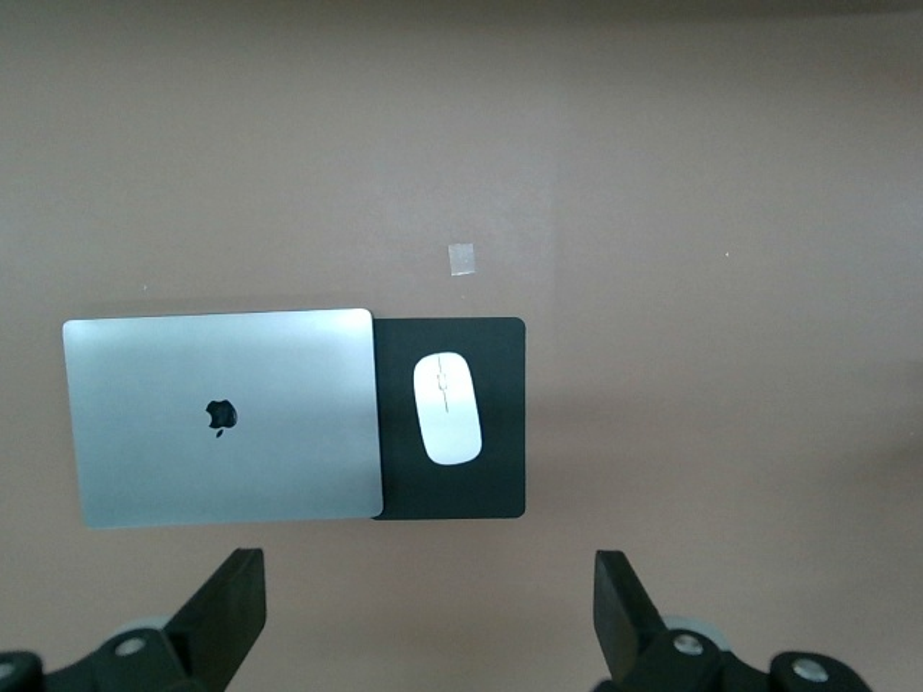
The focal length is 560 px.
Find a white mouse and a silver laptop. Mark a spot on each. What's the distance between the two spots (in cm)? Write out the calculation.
White mouse: at (443, 388), depth ≈ 54.4 cm
Silver laptop: at (209, 418), depth ≈ 54.9 cm
Gap across the image ≈ 23.3 cm
Depth gap = 54.9 − 54.4 = 0.5 cm
Straight-line distance = √(gap across the image² + depth gap²) = √(23.3² + 0.5²) = 23.3 cm
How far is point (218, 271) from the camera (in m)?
0.548
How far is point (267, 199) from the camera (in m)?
0.543
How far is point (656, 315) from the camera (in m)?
0.561
